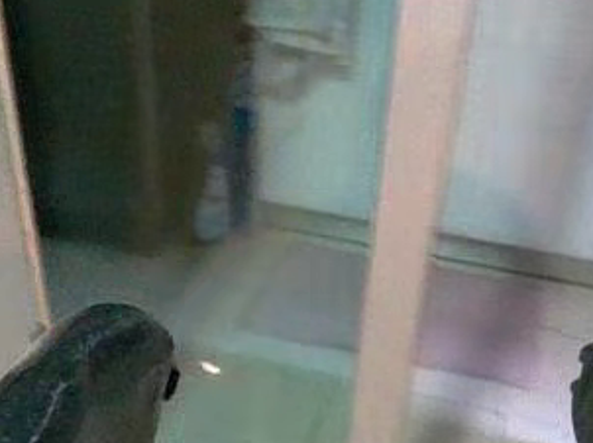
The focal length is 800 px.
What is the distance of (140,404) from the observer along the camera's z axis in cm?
9.3

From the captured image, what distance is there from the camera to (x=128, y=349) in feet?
0.291

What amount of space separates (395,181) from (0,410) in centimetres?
57.6

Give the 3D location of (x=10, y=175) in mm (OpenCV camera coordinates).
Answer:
(-263, -41, 736)

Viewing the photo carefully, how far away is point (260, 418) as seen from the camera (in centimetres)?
85.2

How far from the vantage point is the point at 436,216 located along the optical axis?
0.649 meters

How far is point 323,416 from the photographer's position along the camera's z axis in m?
0.819

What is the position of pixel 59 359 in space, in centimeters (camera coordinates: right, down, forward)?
(-2.3, 1.4, 7.8)

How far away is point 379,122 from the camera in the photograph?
24.53 inches

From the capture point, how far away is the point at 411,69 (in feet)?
1.908

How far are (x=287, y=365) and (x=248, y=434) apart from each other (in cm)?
11.4

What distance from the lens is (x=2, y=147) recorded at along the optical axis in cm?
72.0

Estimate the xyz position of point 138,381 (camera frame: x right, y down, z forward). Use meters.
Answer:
(-0.018, 0.019, 0.091)

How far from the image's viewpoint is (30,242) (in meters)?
0.784
